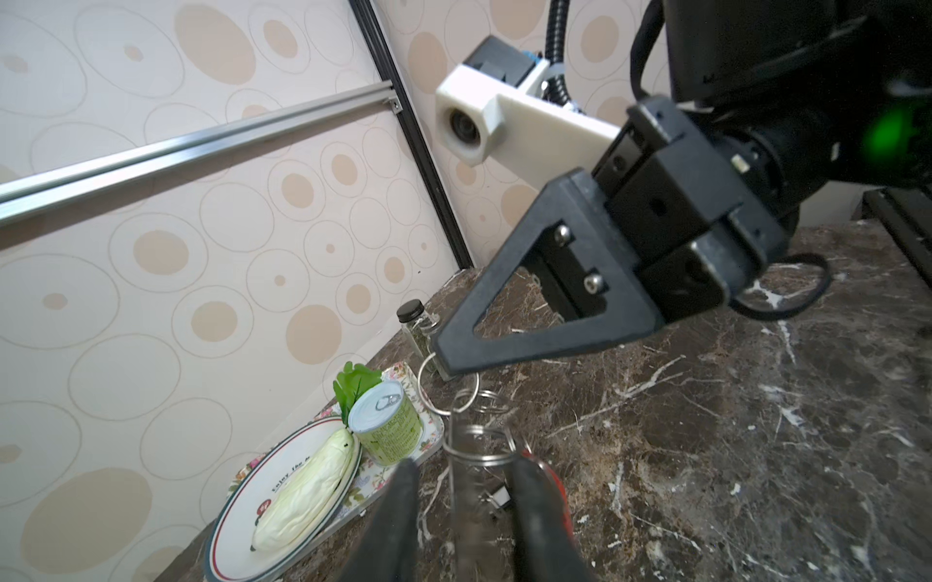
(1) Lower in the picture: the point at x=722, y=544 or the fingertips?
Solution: In the picture, the point at x=722, y=544 appears lower than the fingertips.
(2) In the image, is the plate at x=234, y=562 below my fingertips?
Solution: Yes.
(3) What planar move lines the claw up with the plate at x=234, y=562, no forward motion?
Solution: 0.242 m left and 0.313 m down should do it.
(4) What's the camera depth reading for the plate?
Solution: The depth is 0.349 m.
